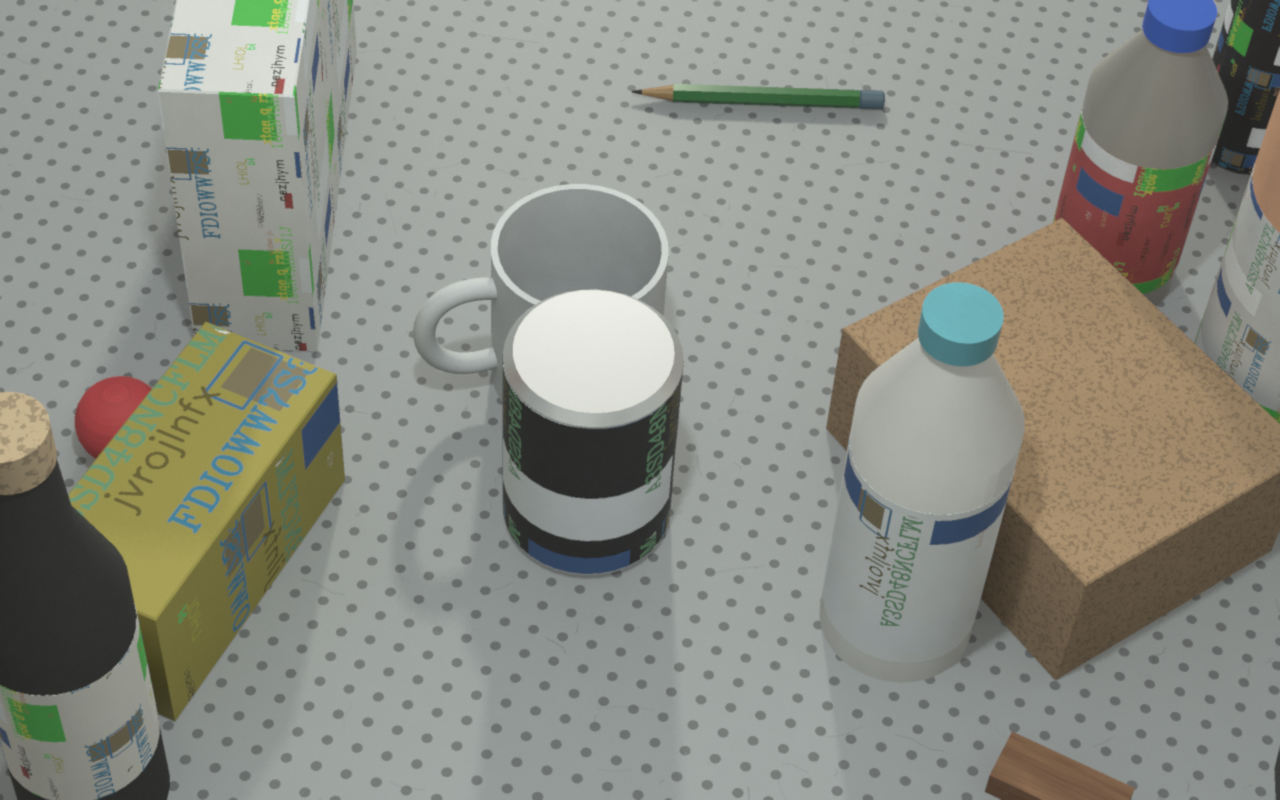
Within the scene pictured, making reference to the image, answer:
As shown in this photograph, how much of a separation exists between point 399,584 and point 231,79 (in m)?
0.226

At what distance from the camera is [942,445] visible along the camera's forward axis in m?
0.907

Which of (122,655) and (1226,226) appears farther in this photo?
(1226,226)

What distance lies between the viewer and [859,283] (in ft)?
3.819

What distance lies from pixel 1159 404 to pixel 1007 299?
0.083 metres

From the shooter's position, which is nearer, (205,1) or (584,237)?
(205,1)

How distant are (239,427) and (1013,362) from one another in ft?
1.085

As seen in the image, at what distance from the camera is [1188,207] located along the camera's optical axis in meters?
1.111

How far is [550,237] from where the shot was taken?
110.1 centimetres

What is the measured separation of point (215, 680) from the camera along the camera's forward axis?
1005 millimetres

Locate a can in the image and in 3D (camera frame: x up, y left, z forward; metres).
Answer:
(590,430), at (-0.012, 0.020, 0.966)

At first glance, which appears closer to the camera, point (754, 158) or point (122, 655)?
point (122, 655)

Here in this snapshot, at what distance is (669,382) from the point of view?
977 mm

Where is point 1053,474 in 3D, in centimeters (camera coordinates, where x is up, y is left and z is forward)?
(-3.1, -17.2, 100.4)

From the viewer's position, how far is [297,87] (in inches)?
39.59

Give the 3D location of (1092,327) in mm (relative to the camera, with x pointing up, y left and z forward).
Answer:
(32, -198, 1057)

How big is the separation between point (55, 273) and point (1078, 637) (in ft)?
1.661

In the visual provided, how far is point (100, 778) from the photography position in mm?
913
